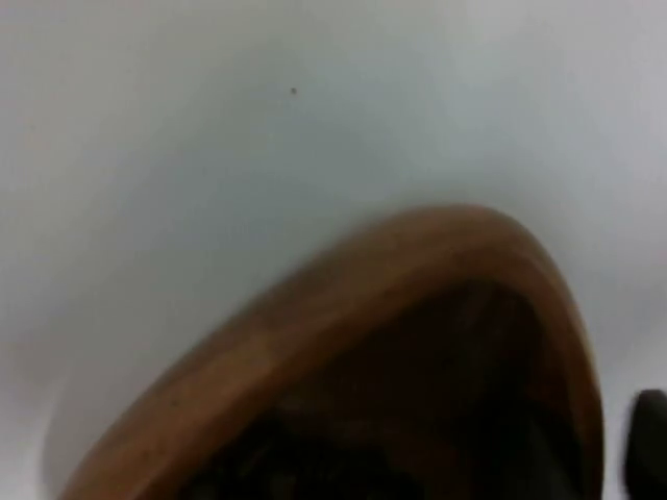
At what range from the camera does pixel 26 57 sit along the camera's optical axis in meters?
0.092

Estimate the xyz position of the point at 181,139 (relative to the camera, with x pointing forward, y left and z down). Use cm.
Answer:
(10.1, 2.4, -2.0)

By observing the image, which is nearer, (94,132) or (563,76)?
(94,132)

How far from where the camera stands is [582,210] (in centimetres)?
12.8

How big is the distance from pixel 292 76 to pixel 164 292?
41 millimetres

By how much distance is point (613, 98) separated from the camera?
125mm

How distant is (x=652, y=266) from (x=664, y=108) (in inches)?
1.29

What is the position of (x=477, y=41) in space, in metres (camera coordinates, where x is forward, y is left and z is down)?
(0.113, -0.026, -0.040)

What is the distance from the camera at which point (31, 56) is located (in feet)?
0.302

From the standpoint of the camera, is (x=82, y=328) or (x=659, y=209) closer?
(x=82, y=328)

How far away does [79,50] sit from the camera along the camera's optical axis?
3.69 inches

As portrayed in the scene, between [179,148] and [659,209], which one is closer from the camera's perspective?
[179,148]

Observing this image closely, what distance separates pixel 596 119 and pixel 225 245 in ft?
0.249

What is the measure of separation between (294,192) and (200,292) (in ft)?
0.076

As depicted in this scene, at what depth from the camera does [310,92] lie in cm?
10.6

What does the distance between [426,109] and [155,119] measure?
1.83 inches

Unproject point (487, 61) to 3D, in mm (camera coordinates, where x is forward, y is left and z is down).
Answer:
(115, -28, -37)

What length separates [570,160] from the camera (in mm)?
125

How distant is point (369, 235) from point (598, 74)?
55 millimetres

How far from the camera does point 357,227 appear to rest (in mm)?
113

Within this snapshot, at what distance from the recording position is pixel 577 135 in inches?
4.89
